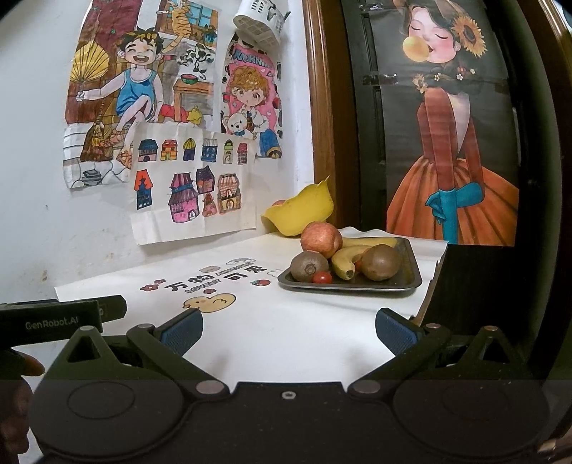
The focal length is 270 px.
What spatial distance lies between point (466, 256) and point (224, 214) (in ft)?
3.058

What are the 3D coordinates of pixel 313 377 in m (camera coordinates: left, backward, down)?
(-0.020, -0.190, 0.101)

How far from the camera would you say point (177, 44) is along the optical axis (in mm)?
464

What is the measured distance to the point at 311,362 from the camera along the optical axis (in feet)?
0.688

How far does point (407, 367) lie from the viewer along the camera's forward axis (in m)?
0.063

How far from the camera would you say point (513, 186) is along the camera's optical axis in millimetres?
772

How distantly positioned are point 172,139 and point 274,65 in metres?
0.482

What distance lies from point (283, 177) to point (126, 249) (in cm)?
55.1

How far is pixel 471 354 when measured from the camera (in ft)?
0.202

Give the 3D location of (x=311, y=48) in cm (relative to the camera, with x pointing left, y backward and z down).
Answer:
(-8.5, -75.7, -71.1)

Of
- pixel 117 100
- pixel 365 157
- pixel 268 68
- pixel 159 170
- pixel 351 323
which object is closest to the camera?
pixel 351 323

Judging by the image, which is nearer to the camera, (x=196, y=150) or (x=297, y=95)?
(x=196, y=150)

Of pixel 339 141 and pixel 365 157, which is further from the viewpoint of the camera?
pixel 365 157

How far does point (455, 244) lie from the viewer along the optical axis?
0.922 m

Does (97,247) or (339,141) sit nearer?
(97,247)

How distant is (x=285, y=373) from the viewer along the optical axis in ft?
0.645

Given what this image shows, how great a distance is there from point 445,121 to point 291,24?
708 millimetres

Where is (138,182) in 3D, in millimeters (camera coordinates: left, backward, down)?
(304, -475, -132)

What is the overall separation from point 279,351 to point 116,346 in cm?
17.5

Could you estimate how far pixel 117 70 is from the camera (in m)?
0.371

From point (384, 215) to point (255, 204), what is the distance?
536 millimetres

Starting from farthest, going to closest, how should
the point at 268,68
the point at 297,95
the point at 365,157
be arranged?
the point at 365,157, the point at 297,95, the point at 268,68

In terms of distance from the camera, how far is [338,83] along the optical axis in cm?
82.6
